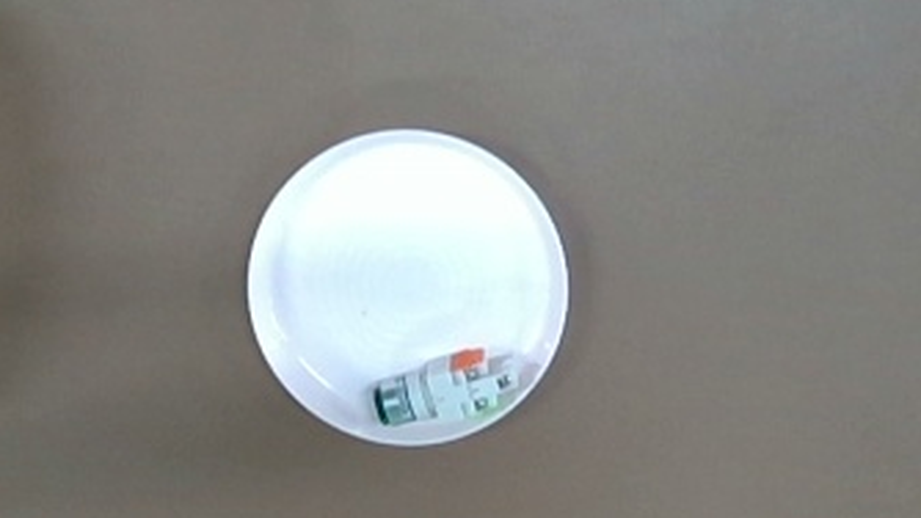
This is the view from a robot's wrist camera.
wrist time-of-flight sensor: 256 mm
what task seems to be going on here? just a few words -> picking or placing a small part
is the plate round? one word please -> yes
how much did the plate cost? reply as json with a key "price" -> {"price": "can't tell from the photo"}
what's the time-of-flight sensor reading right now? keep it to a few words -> it reads 256 mm
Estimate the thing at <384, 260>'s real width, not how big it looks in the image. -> 0.18 m
